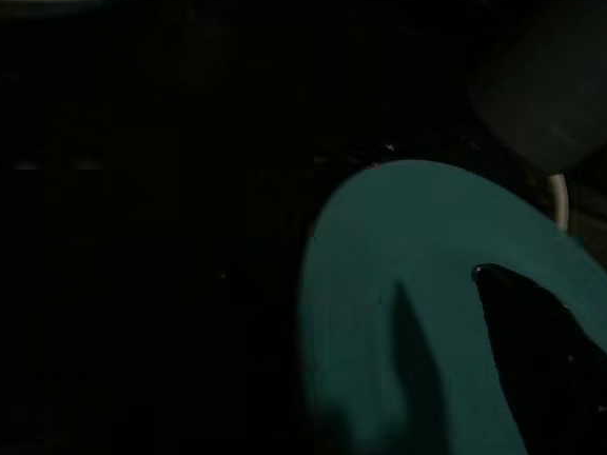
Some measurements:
Question: For this image, is the camera closer to the plate near [399, 282] or not, when compared with the spot at pixel [324, 310]?
Answer: No

Question: Say the depth of the spot at pixel [546, 165]. A rough figure will do.
Answer: 330 millimetres

Question: The plate near [399, 282] from the spot at pixel [305, 403], distance? A rough figure will do.
Answer: 56 millimetres

Question: Tell which is farther away: the spot at pixel [433, 204] or the spot at pixel [405, 414].
Answer: The spot at pixel [433, 204]

Question: How far is the spot at pixel [305, 403] from where the picture was taken? A rough figure will do.
Answer: 112 millimetres

Question: Looking at this photo, is the spot at pixel [414, 166] or the spot at pixel [379, 249] farther from where the picture was taken?
Answer: The spot at pixel [414, 166]

